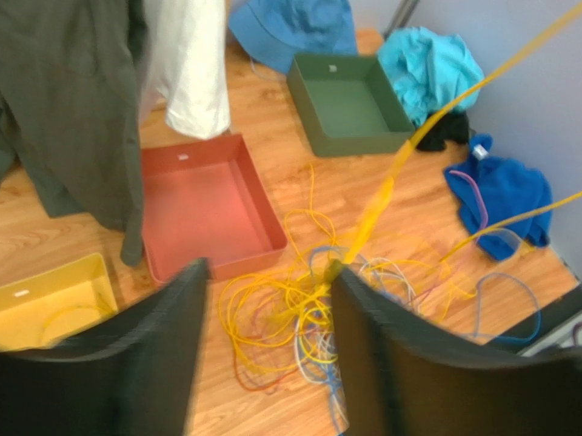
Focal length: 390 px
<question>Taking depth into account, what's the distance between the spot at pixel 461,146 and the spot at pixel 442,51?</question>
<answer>19.3 cm</answer>
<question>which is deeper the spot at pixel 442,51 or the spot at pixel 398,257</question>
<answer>The spot at pixel 442,51</answer>
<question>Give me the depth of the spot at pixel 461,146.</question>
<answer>82.7 cm</answer>
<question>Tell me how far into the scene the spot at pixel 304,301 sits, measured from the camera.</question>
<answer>54.2 cm</answer>
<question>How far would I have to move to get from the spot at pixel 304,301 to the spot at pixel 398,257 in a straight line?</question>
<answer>19.1 cm</answer>
